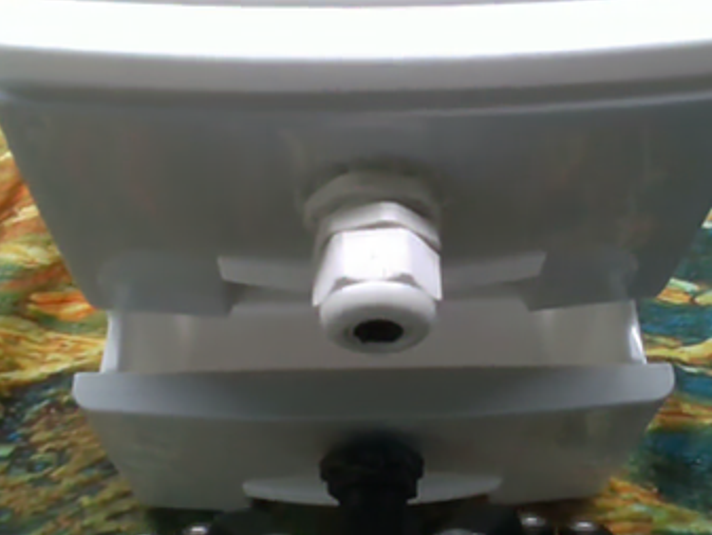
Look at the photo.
Depth to point x=256, y=421, please. No need to be exact. Write numbers in words.
Twenty-six centimetres.
Which is nearest the camera out of the spot at x=377, y=278 and point x=258, y=472?
The spot at x=377, y=278.
What is the true 3D distance from the spot at x=377, y=278 to point x=641, y=356? No need to be exact. Write numbers in words.
Eleven centimetres.
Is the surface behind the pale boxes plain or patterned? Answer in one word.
Patterned
Along the viewing direction, how far away is the spot at x=157, y=178? No need to be exact. Write numbers in words.
Twenty-one centimetres.
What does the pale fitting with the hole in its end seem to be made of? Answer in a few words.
White or pale grey plastic
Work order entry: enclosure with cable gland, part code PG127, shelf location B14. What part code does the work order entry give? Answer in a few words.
Part code PG127
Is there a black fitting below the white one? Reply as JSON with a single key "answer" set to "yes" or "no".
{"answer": "yes"}
